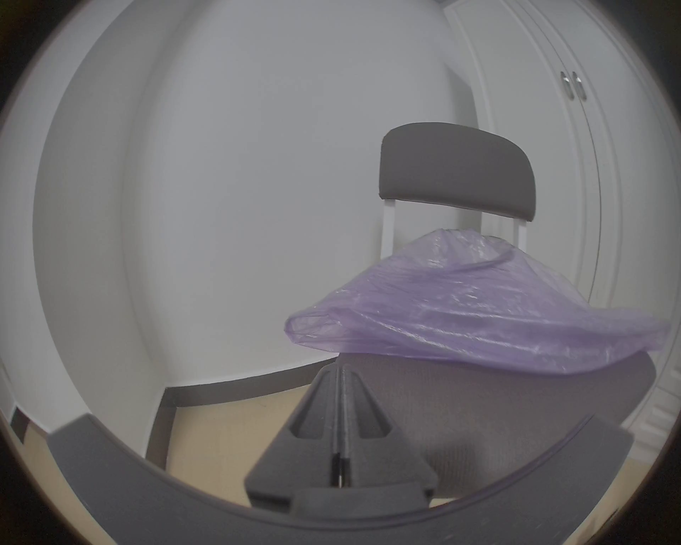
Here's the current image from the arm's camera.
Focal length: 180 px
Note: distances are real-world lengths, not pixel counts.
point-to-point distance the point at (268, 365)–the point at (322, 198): 53.4 centimetres
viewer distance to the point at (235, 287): 43.9 centimetres
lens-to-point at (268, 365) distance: 52.0 centimetres
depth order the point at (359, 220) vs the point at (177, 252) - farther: the point at (359, 220)
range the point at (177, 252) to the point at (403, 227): 70.3 centimetres
